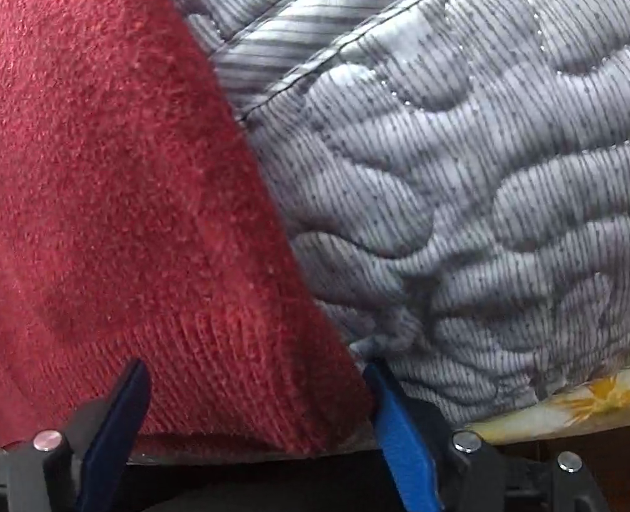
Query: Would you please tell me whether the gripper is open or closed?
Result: It is open.
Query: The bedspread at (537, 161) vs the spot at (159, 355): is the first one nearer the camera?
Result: Yes.
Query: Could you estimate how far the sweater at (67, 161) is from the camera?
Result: Along the camera's viewing axis, the sweater at (67, 161) is 0.098 m out.
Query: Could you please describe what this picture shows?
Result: A gripper with blue-padded fingers is at the edge of a red knitted garment lying on a shiny grey quilted cover, with a bit of yellow floral fabric at the lower right.
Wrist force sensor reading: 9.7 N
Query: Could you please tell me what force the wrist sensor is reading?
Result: The wrist force sensor is reading 9.7 N.
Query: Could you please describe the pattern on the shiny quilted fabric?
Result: It has thin dark stripes and curving, wavy quilted stitching.
